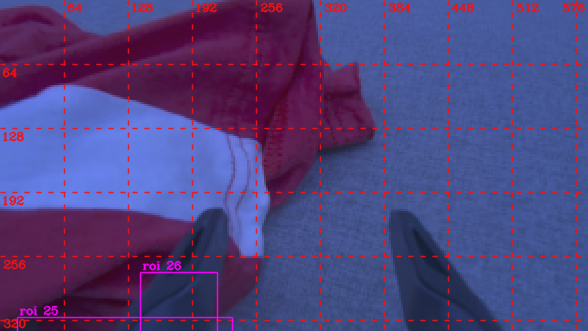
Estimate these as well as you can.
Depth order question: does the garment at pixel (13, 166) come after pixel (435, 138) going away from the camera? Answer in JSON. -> {"result": false}
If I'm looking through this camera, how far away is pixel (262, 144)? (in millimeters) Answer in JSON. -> {"result_mm": 144}
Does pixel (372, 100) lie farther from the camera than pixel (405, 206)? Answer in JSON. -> {"result": true}
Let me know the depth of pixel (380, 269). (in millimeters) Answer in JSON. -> {"result_mm": 128}
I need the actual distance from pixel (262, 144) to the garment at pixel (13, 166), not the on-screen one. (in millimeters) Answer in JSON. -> {"result_mm": 74}
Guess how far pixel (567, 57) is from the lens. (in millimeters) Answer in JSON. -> {"result_mm": 214}
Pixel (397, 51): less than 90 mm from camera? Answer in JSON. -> {"result": false}
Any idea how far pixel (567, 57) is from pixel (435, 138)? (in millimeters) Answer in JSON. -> {"result_mm": 105}
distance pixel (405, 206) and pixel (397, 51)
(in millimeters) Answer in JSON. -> {"result_mm": 112}
